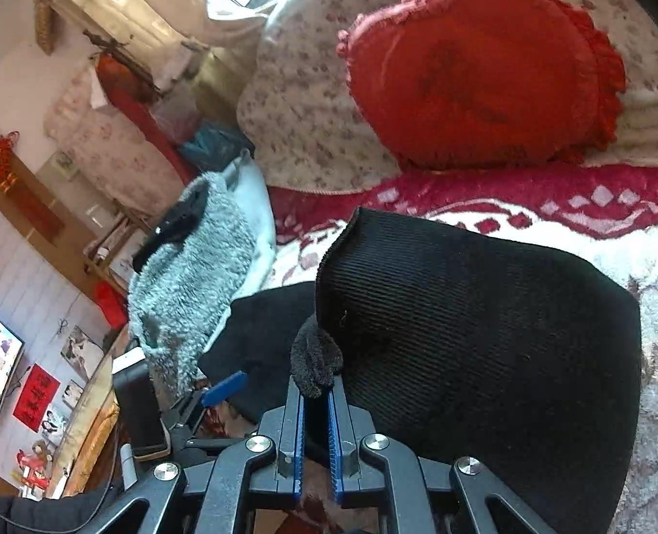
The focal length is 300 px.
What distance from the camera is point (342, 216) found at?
0.464 m

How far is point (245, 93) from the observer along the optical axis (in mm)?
832

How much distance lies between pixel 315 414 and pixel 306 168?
0.667 m

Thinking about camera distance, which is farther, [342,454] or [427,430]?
[427,430]

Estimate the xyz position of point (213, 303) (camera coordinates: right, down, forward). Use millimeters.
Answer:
(-186, 56, 452)

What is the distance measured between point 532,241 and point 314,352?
0.192 meters

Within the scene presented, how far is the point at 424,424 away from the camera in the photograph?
0.349 feet

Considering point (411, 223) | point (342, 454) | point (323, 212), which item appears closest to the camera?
point (342, 454)

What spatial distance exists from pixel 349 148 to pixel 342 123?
0.058 m

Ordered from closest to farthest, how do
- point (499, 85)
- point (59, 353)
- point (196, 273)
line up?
1. point (499, 85)
2. point (196, 273)
3. point (59, 353)

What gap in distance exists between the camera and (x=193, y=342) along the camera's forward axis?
41.8cm

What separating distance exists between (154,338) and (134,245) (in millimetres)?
1047

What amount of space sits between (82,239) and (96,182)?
34.7 cm

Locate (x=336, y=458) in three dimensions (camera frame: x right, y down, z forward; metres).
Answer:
(0.003, 0.052, 0.069)

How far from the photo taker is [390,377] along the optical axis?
115 millimetres

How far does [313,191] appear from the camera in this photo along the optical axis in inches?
24.50

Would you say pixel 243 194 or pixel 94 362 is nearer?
pixel 243 194

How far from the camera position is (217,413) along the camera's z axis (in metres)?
0.342

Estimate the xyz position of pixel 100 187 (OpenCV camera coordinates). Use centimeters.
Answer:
(-126.4, -50.5, 128.1)

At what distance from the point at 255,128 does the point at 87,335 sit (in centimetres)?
147.3

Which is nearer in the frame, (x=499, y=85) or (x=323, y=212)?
(x=499, y=85)

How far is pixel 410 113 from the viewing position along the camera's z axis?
1.221 ft

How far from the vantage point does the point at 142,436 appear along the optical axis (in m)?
0.146
